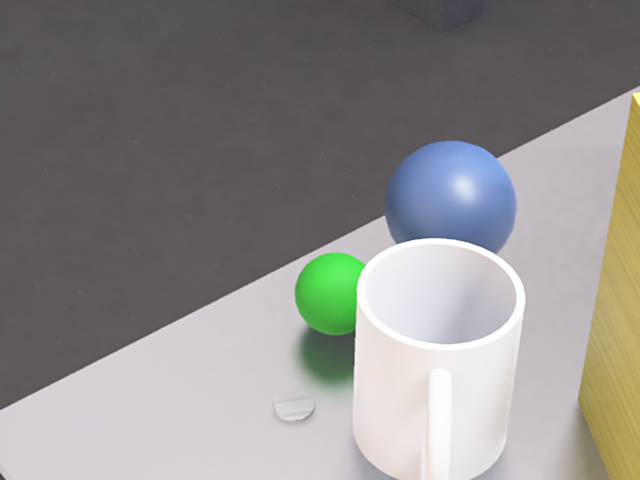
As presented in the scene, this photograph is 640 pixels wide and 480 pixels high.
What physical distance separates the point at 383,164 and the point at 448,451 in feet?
5.40

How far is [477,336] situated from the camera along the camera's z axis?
63.7 centimetres

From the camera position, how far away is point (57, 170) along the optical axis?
2164 mm

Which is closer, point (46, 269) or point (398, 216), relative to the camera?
point (398, 216)

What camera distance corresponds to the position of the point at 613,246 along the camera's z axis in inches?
23.00

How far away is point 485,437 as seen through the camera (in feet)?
1.98

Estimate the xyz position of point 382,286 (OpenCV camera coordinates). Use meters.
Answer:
(0.027, 0.020, 0.615)

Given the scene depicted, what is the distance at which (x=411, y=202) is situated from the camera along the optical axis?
26.98 inches

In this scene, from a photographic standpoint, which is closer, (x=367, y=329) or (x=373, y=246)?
(x=367, y=329)

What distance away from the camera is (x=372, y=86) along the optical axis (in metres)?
2.35

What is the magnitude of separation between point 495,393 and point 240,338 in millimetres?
147

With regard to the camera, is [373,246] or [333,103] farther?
[333,103]

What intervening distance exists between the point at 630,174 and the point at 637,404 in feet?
0.31

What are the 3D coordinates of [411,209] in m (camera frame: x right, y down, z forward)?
(0.045, -0.015, 0.685)

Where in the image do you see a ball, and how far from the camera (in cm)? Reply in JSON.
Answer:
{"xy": [451, 197], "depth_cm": 67.8}

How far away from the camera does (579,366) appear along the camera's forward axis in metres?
0.67

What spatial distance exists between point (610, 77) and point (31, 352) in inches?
43.41

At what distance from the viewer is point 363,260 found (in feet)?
2.39
